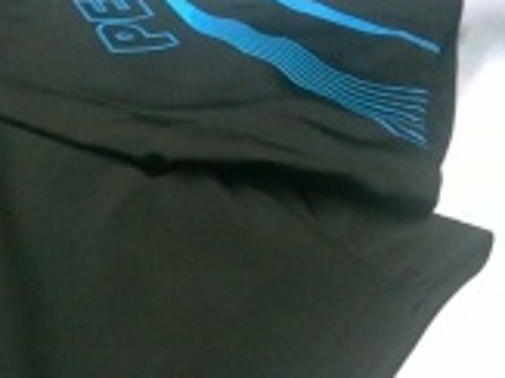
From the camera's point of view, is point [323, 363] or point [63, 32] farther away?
Point [63, 32].
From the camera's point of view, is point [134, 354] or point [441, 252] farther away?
Point [441, 252].
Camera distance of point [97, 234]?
Approximately 9.7 in.
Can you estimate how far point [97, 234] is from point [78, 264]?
Approximately 0.6 in.
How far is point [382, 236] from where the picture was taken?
Approximately 10.4 in.
